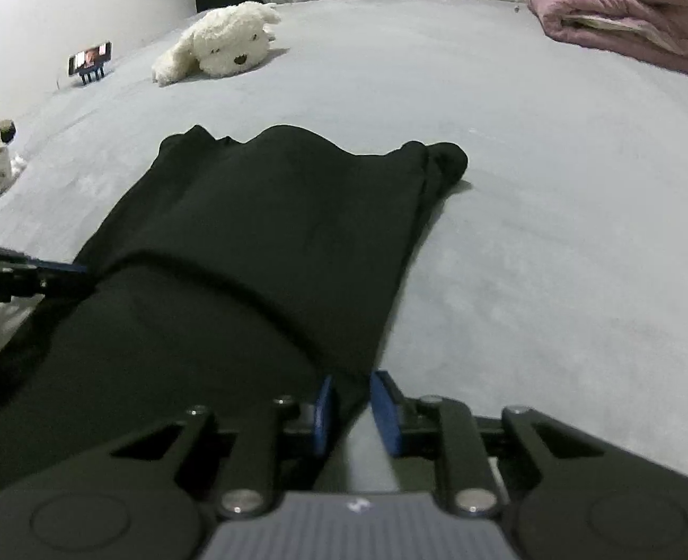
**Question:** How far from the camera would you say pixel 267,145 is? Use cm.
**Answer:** 27.3 cm

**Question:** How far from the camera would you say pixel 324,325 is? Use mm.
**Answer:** 178 mm

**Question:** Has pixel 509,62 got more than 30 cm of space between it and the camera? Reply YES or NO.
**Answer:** YES

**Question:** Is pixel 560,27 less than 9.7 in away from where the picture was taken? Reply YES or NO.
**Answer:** NO

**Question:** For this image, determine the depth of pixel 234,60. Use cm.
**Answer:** 55.7 cm

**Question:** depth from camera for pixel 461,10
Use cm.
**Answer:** 84.4 cm

